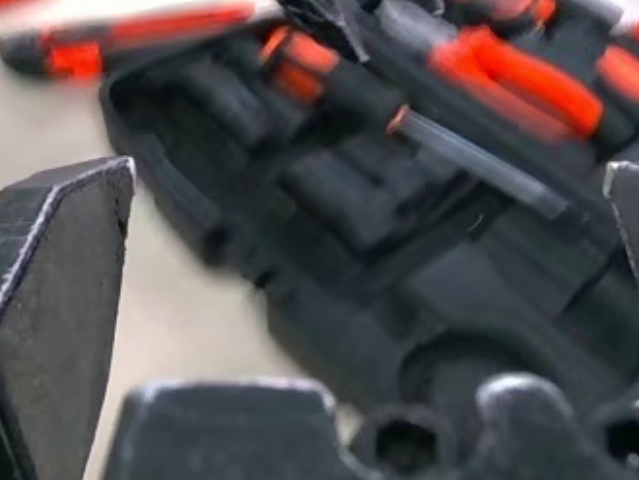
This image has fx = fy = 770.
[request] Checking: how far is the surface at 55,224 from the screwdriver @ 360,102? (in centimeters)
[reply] Approx. 26.2 centimetres.
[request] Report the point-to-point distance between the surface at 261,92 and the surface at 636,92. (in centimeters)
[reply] Approx. 18.0 centimetres.
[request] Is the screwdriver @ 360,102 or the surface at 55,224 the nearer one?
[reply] The surface at 55,224.
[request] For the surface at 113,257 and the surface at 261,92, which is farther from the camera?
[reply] The surface at 261,92.
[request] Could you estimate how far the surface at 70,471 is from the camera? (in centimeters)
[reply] Approx. 7.4 centimetres.
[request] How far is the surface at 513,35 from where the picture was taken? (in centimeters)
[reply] Approx. 38.1 centimetres.
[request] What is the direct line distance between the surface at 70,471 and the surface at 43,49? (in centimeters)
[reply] Approx. 32.2 centimetres.
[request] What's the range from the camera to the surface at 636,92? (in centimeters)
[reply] Approx. 36.1 centimetres.
